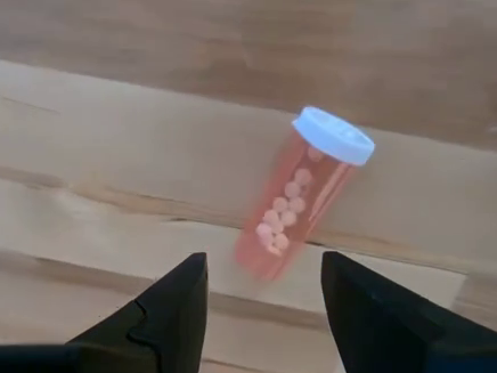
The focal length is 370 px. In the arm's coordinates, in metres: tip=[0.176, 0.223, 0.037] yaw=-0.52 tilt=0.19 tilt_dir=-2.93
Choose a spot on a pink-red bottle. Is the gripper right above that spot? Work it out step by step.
Pink-red bottle: pixel (302, 192)
Going straight down, the gripper lands at: (278, 195)
Offset right in the image ~ 0.009 m
Offset up in the image ~ 0.002 m
Image right, in the arm's axes = (cos(yaw), sin(yaw)) = (cos(-0.52), sin(-0.52)) = (0.868, -0.497)
Image up, in the arm's axes = (-sin(yaw), cos(yaw)) = (0.497, 0.868)
Move = offset right * image right + offset up * image up = 0.009 * (0.868, -0.497) + 0.002 * (0.497, 0.868) = (0.009, -0.003) m
Goal = tip + move = (0.176, 0.223) + (0.009, -0.003) = (0.185, 0.220) m
Distance to move = sqrt(0.009**2 + (-0.003)**2) = 0.009 m
Lined up (within 0.02 m)? 0.009 < 0.02, so yes
